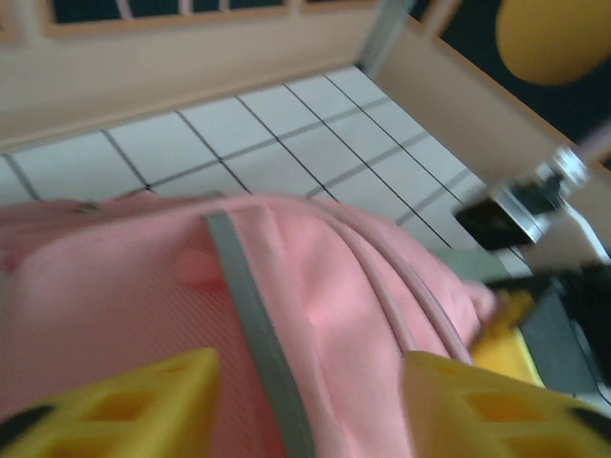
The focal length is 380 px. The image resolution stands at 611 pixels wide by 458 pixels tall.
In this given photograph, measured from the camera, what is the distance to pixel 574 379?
0.629ft

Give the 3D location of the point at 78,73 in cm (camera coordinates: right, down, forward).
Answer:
(-24.5, -17.1, 40.6)

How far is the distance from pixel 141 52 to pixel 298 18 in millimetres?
259

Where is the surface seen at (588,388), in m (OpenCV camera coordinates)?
(0.147, 0.081, 0.193)

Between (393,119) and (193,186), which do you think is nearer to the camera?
(193,186)

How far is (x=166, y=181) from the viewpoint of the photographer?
0.435m

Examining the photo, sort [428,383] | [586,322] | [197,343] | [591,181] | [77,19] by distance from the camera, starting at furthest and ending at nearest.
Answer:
[591,181], [77,19], [586,322], [197,343], [428,383]

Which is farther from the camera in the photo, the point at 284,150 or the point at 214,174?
the point at 284,150

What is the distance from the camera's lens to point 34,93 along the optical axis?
1.276 feet

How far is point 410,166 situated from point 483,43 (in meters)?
0.259

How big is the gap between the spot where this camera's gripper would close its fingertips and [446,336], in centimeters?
8.9

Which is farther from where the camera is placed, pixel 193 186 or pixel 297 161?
pixel 297 161

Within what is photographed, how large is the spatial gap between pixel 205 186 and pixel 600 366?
1.290ft

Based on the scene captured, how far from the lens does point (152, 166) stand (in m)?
0.441

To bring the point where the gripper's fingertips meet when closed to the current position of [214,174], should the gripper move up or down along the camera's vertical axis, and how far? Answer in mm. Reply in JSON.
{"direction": "up", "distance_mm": 105}

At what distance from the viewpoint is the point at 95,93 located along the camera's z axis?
43.7 centimetres

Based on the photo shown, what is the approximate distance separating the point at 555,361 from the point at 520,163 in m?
0.588

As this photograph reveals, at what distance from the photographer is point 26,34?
13.66 inches

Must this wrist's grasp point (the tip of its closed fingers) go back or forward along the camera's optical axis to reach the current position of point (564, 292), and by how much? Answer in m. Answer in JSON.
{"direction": "forward", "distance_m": 0.119}

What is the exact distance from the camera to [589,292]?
0.688 ft

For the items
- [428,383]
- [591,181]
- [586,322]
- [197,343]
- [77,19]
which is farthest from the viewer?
[591,181]

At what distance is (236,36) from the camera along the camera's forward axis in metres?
0.522

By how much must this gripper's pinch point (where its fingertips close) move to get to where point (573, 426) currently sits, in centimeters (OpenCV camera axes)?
(4.1, -0.3, -3.4)

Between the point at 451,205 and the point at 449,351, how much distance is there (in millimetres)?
474

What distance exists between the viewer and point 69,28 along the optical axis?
1.204 ft

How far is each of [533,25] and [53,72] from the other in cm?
67.1

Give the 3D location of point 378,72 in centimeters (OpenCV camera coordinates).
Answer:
(15.9, -33.8, 79.8)
